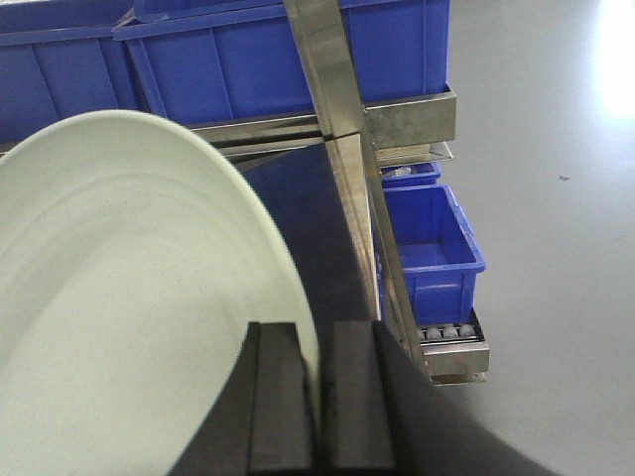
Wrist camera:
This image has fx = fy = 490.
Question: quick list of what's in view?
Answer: off-white round object, dark gripper, blue bins, metal rack, grey floor

Question: Which is closest to the camera between point 368,364 and point 193,246?
Answer: Point 368,364.

Question: In the actual world, point 406,196 is how far from the steel upright post at pixel 342,148?
Answer: 70.2 centimetres.

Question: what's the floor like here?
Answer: plain, smooth grey

Question: need distance point 193,246 to point 530,260
Answer: 142.8 centimetres.

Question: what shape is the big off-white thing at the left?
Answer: round, with a curved rim

Question: is the camera less than 30 centimetres away from the steel upright post at pixel 342,148
Return a boolean.
Answer: False

